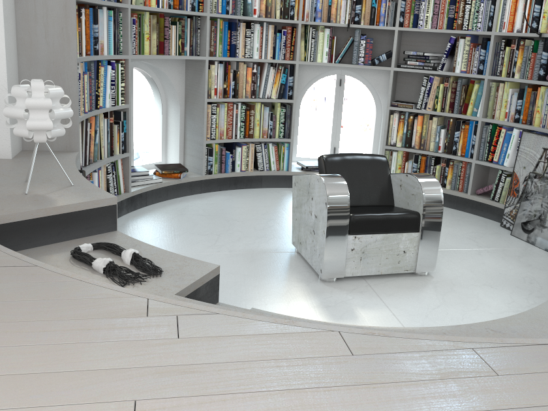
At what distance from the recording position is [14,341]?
150 cm

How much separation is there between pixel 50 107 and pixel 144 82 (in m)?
24.0

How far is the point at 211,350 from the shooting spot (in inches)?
59.3

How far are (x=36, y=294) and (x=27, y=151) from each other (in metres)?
2.17

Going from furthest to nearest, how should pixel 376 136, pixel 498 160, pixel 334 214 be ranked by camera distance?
pixel 376 136, pixel 498 160, pixel 334 214

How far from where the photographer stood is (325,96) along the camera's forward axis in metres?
31.0

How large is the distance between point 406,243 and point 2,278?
2.58 m

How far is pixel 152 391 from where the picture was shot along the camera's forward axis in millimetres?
1323

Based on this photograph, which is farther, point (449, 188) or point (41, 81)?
point (449, 188)

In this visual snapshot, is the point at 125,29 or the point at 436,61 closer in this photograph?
the point at 125,29

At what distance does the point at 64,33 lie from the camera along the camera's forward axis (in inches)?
140

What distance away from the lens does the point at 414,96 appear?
5.85 m

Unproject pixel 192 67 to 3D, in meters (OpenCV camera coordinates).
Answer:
(-0.76, -1.29, 5.39)

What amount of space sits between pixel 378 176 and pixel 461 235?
3.75 ft

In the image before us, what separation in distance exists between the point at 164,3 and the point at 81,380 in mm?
4050

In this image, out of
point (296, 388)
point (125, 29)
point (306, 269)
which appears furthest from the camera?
point (125, 29)

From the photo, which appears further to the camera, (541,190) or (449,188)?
(449,188)

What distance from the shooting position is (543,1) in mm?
4659

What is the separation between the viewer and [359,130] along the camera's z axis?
31.9m

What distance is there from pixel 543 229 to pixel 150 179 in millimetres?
3299

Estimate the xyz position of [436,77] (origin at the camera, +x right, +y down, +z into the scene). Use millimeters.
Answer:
(1548, -1219, 5439)

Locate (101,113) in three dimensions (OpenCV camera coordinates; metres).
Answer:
(-1.28, -0.68, 4.31)

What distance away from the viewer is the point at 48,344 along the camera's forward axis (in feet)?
4.89
